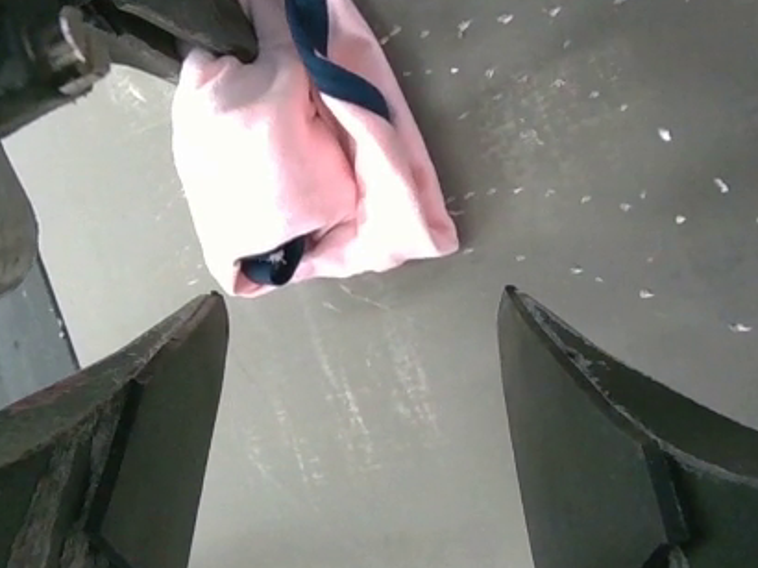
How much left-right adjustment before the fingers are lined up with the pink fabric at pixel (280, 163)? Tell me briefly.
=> Roughly 21mm left for the pink fabric at pixel (280, 163).
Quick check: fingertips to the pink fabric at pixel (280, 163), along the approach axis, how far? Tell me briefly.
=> 45mm ahead.
